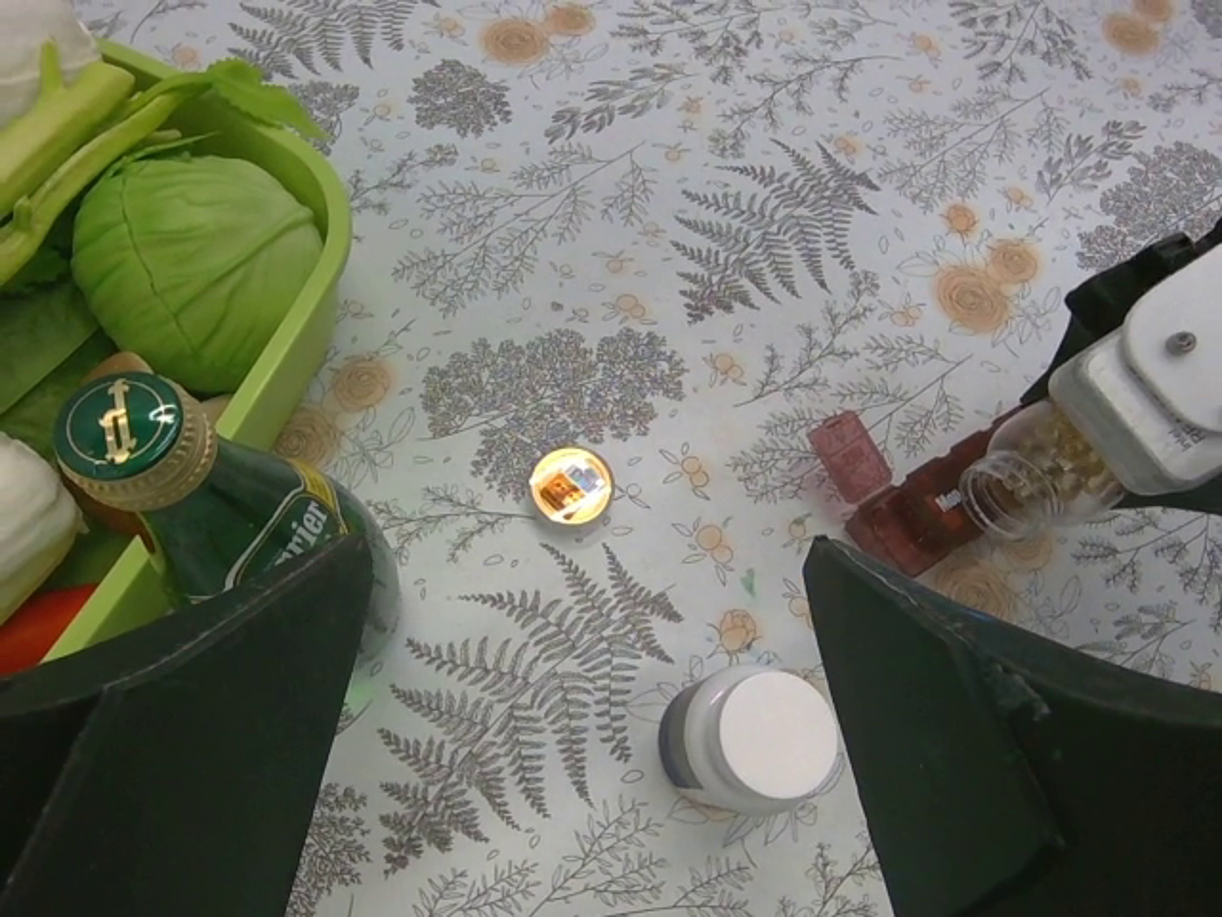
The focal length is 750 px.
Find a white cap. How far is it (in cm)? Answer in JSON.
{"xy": [778, 740], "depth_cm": 23.4}
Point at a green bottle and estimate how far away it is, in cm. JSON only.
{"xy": [226, 511], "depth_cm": 18.6}
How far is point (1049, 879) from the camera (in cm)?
7.3
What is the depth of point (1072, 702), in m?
0.070
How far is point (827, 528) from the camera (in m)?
0.356
